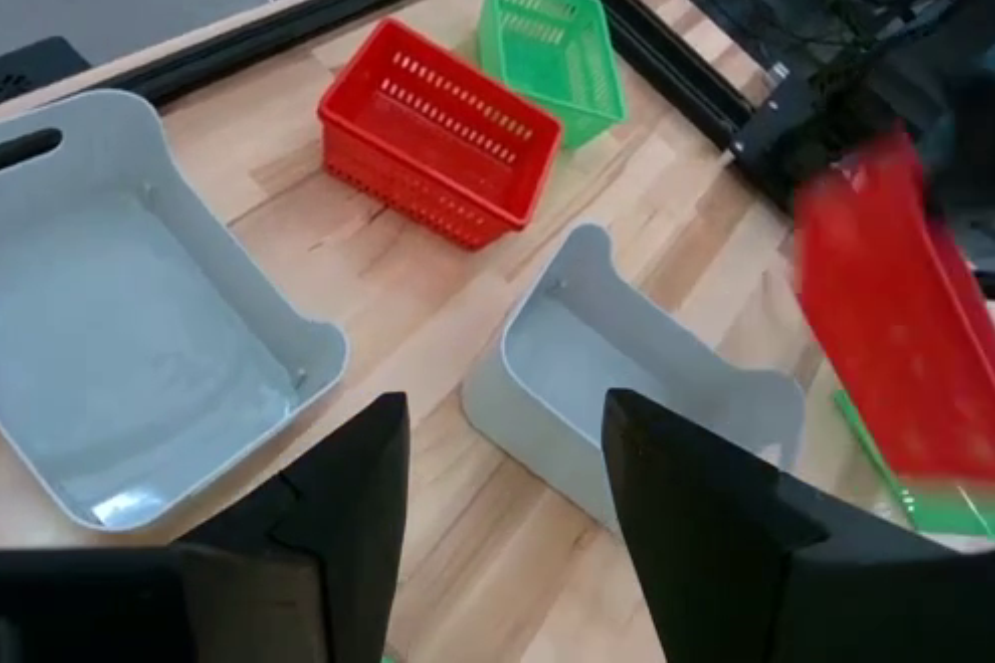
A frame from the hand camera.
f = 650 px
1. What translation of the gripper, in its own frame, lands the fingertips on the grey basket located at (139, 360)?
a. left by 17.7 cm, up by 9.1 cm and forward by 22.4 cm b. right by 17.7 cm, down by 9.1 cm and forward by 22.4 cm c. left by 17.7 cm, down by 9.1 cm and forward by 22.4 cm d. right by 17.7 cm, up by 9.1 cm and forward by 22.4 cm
c
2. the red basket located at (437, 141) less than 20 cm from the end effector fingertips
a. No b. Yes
a
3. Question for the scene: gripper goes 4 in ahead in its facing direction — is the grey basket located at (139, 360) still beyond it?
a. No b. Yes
b
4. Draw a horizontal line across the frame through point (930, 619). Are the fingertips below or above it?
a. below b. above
b
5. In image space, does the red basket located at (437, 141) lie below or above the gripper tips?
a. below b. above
b
